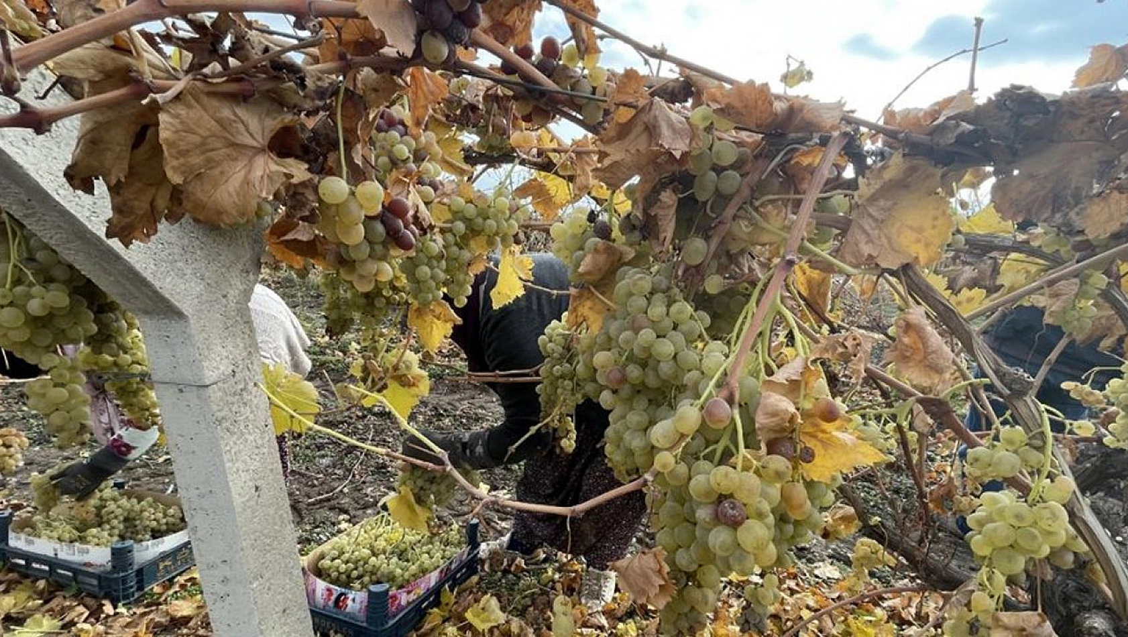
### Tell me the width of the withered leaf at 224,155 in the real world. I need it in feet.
0.4

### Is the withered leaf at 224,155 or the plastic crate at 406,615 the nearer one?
withered leaf

